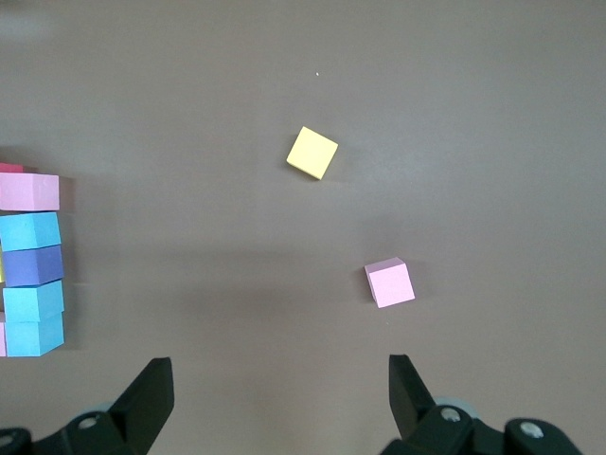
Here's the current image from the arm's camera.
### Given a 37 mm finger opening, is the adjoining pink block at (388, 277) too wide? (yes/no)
Yes

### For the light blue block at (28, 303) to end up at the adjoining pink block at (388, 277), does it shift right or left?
Right

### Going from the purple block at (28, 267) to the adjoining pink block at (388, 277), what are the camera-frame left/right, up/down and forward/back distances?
599 mm to the right, then 11 mm down, then 30 mm back

